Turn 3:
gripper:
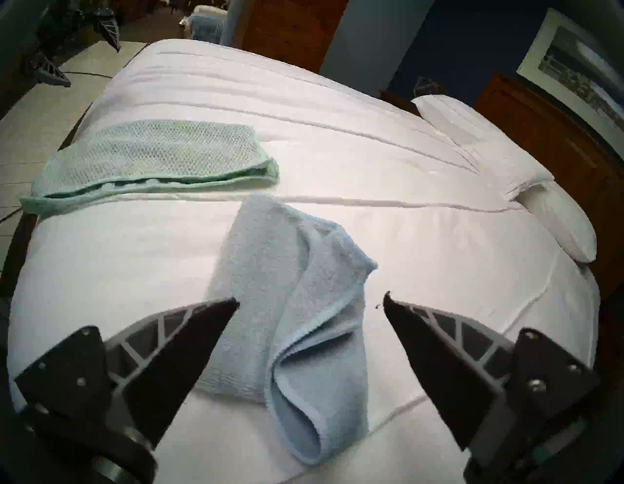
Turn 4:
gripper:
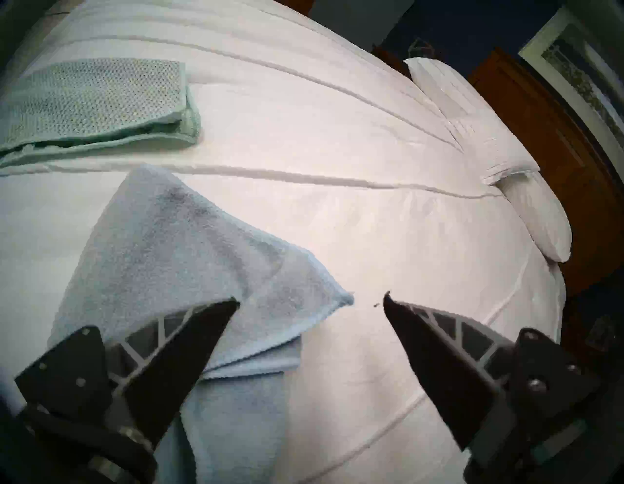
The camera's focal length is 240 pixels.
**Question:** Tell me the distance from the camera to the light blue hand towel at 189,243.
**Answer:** About 12.2 cm.

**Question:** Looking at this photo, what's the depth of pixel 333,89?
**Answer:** About 41.9 cm.

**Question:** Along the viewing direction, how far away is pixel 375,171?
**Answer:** About 31.6 cm.

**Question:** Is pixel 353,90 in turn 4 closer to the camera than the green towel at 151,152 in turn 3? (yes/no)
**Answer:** No.

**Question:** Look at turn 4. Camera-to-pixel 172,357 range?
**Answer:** About 6.6 cm.

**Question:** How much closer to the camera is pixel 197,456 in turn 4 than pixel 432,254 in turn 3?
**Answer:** 21.1 cm.

